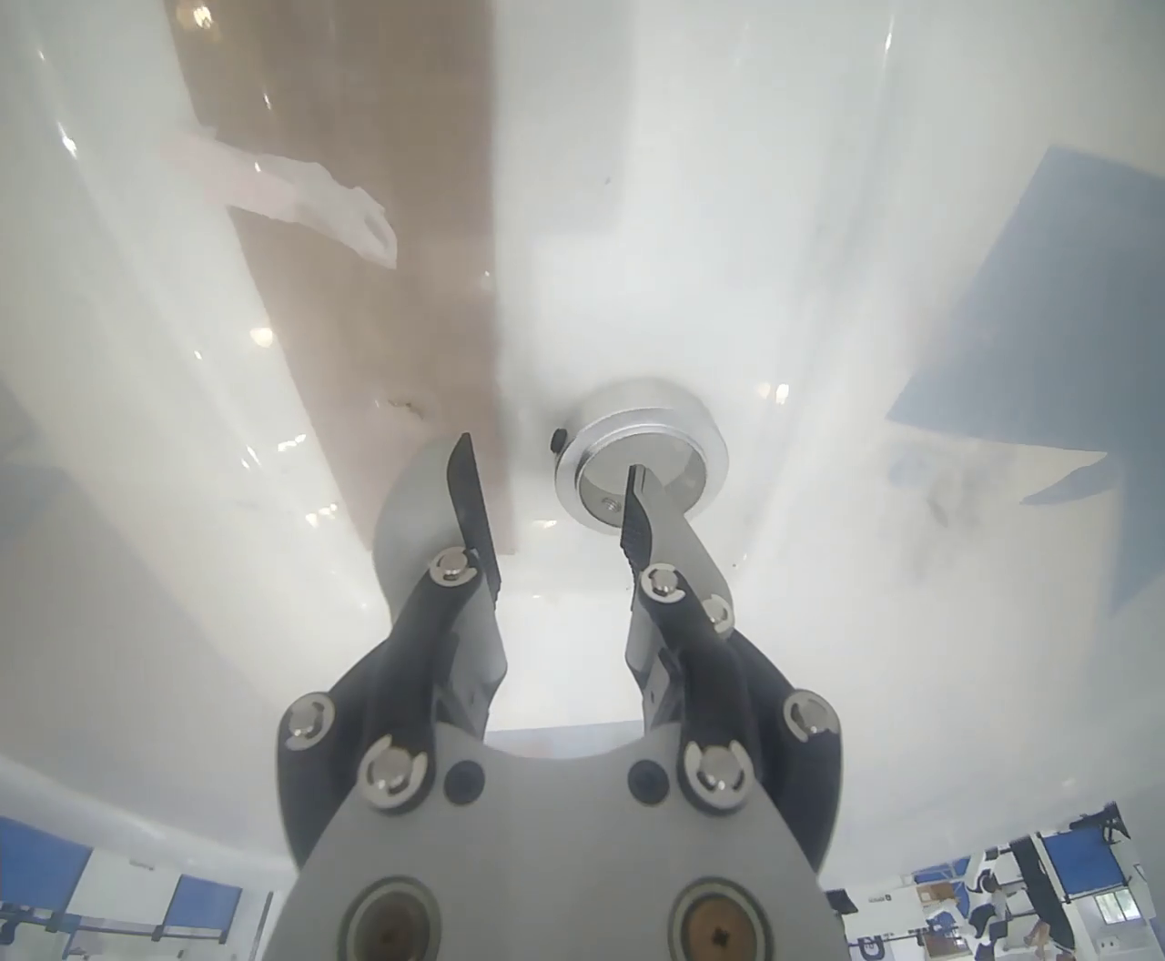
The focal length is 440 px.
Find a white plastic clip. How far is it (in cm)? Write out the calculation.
Pixel: (305, 195)
Edge pixels: (165, 147), (393, 230)
Size in pixels = sqrt((393 - 165)^2 + (230 - 147)^2) = 243 px
True size ≈ 5.1 cm
Depth = focal length * true size / size in pixels = 440 * 5.1 / 243 = 9.2 cm
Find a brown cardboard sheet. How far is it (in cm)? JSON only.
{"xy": [364, 300], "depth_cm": 10.5}
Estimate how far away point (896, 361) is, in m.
0.11
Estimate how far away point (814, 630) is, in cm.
20.0
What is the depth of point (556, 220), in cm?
9.2
